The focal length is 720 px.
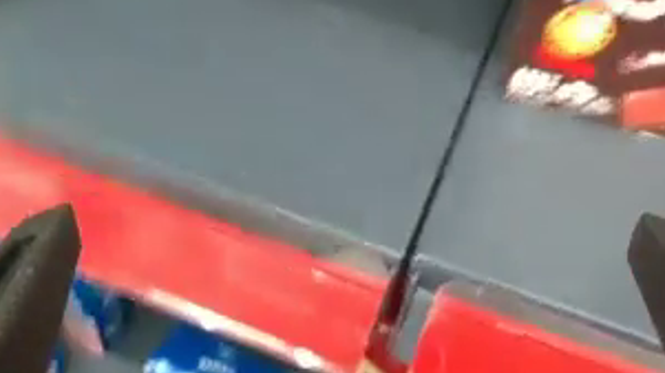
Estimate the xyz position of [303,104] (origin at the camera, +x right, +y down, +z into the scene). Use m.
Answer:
(-0.011, -0.031, 0.285)

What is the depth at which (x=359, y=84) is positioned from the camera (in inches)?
11.62

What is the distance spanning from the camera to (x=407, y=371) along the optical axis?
0.25m

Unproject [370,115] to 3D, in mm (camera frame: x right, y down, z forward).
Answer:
(14, -27, 284)

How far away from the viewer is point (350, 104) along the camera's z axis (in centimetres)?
28.7

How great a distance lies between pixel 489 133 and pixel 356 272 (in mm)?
83

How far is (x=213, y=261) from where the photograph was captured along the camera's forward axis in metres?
0.25

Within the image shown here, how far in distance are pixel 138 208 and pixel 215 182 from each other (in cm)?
2.9

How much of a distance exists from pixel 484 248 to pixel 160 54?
0.15 metres

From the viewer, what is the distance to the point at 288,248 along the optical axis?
245mm

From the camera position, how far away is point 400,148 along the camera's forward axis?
27.4 centimetres

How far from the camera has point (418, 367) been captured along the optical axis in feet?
0.80

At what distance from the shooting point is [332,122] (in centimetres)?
28.0

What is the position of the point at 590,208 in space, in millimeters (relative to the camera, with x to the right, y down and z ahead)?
(93, 8, 263)

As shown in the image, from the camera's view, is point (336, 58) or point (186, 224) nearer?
point (186, 224)

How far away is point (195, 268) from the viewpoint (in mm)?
255

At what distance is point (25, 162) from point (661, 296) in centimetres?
22.0

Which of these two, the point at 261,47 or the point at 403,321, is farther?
the point at 261,47

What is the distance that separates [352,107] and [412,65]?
0.119 feet

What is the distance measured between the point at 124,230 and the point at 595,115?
18.3cm
